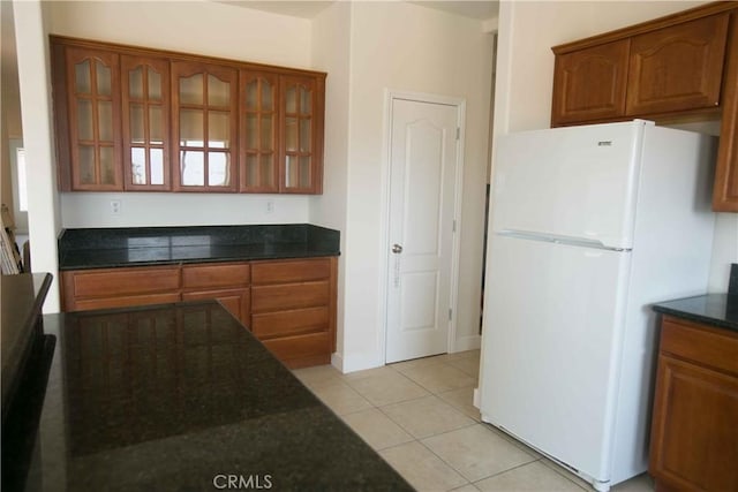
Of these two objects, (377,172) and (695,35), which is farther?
(377,172)

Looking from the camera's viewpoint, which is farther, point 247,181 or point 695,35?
point 247,181

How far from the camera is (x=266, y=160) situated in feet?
12.3

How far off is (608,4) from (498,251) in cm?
152

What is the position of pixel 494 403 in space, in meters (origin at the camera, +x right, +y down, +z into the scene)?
(0.71, 0.89, 2.79)

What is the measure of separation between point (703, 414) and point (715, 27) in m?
1.64

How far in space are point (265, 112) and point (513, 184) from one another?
1.98 meters

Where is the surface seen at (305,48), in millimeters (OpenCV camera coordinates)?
(-520, -1603, 4008)

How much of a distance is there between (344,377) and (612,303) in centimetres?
203

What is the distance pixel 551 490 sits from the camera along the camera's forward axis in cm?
230

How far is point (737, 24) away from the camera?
204cm

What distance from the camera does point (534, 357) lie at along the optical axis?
2514 mm

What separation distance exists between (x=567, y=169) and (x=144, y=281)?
8.35 feet

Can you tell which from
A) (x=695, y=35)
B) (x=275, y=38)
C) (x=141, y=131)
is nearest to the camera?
(x=695, y=35)

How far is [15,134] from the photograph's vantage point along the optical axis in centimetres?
727

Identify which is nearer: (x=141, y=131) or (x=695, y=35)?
(x=695, y=35)

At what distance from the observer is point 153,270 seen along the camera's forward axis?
312 cm

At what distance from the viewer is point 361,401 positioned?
3.21 meters

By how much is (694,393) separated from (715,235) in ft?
2.84

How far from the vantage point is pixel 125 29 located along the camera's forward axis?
341 centimetres

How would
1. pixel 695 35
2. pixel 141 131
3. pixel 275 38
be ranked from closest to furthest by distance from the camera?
pixel 695 35 < pixel 141 131 < pixel 275 38

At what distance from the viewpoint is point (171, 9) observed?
11.6ft

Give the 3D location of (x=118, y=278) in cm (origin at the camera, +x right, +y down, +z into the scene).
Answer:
(-154, 20, 303)
